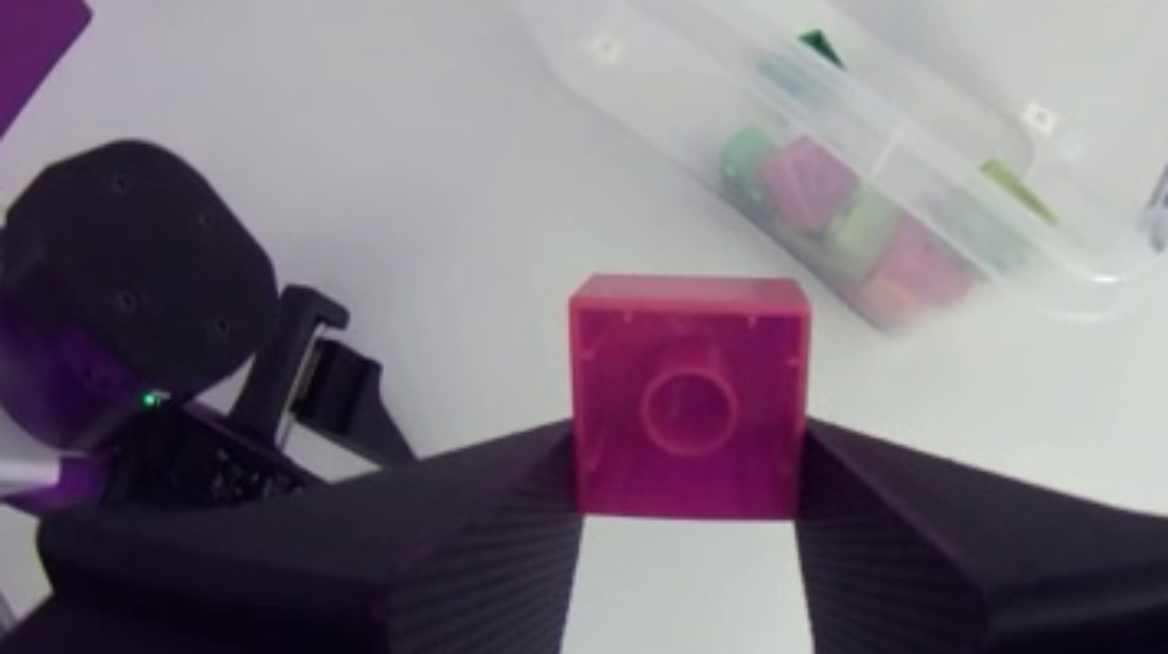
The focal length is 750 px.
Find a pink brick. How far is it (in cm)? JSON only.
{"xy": [691, 371], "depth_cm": 9.2}
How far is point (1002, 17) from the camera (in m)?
0.32
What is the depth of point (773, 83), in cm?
17.7
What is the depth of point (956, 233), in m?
0.17
